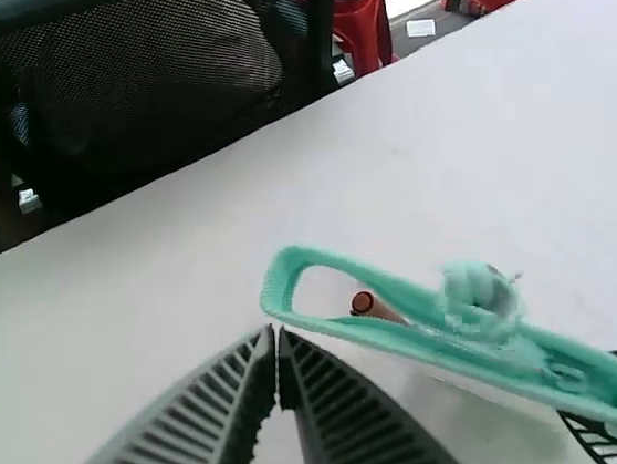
Operator: So which is further, the point at [602, 171] or the point at [282, 174]? Answer in a sentence.
Robot: Between the point at [602, 171] and the point at [282, 174], the one lying at greater depth is the point at [282, 174].
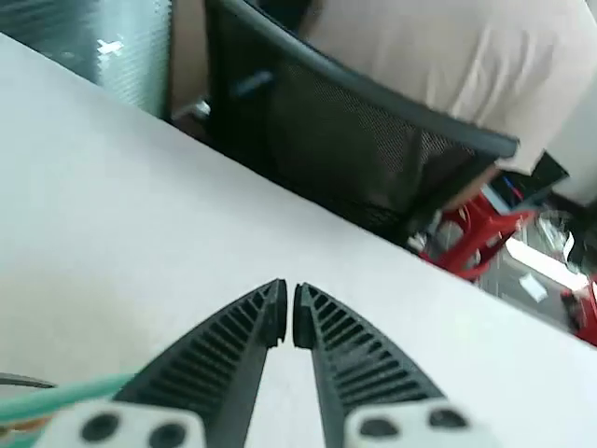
Operator: So which is further, the point at [379, 338] or the point at [241, 223]? Answer in a sentence.
Robot: Between the point at [379, 338] and the point at [241, 223], the one lying at greater depth is the point at [241, 223].
